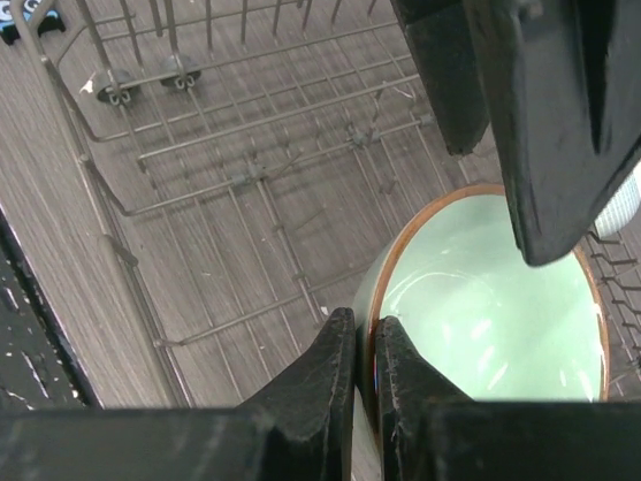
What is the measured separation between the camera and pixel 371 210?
0.482m

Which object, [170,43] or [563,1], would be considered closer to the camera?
[563,1]

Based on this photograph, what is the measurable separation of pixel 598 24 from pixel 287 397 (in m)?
0.094

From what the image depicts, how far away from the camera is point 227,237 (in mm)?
450

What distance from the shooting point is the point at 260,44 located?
1.633 ft

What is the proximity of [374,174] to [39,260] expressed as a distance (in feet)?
0.967

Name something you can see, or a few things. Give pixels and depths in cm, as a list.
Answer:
- pale mint green bowl (481, 311): 19.6 cm

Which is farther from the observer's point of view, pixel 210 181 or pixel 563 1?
pixel 210 181

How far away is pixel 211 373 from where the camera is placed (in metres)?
0.422

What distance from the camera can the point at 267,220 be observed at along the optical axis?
46.0cm

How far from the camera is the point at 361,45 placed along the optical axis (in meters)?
0.520

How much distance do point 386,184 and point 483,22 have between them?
0.393 m

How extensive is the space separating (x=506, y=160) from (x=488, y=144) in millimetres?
438

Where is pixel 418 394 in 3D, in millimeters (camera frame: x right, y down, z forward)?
(16, 26, 81)

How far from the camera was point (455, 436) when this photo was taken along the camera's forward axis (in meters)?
0.032

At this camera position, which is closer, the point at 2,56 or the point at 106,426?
the point at 106,426

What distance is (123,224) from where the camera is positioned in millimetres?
436

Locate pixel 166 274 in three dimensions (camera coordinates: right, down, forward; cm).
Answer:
(-12.8, 2.9, 43.3)
